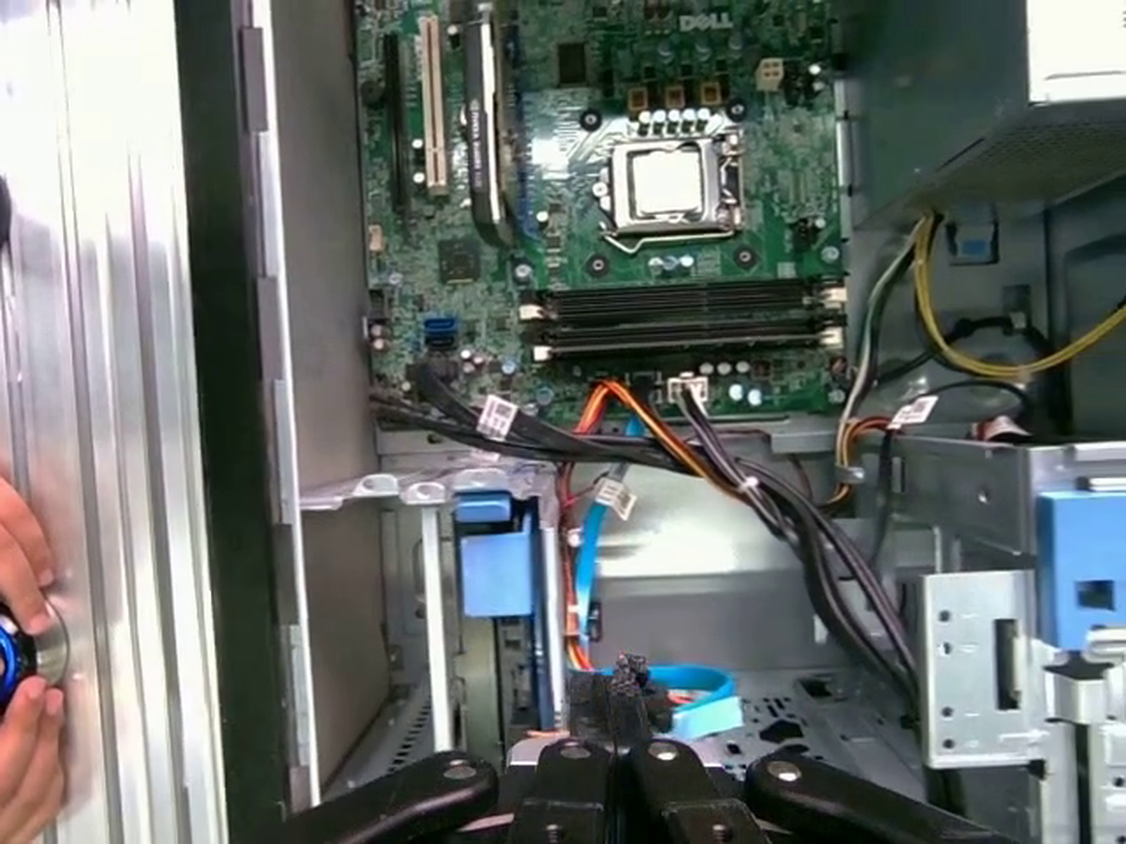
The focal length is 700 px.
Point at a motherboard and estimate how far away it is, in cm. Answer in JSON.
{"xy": [604, 183], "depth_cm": 35.6}
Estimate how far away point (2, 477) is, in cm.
39.3
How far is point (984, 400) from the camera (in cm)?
31.8
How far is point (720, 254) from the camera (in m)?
0.355
